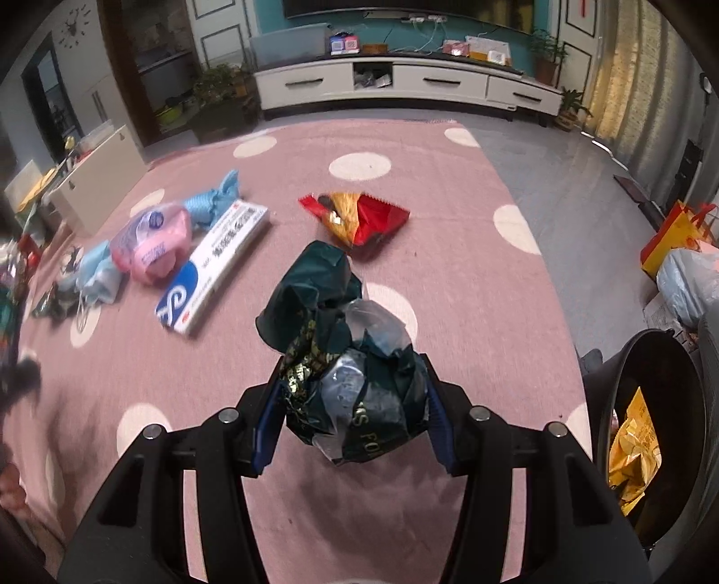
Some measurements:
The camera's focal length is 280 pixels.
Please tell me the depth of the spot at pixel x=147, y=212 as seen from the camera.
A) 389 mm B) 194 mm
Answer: B
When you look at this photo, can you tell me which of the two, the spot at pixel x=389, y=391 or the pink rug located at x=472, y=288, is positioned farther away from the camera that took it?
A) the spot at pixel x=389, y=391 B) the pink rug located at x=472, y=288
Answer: B
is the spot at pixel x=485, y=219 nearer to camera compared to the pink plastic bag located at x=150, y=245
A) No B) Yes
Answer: A
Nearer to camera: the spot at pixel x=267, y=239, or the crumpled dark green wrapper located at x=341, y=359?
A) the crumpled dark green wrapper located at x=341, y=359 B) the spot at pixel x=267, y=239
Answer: A
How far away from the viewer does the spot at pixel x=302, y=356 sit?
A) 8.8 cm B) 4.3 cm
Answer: A
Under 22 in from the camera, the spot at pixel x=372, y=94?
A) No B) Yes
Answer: A
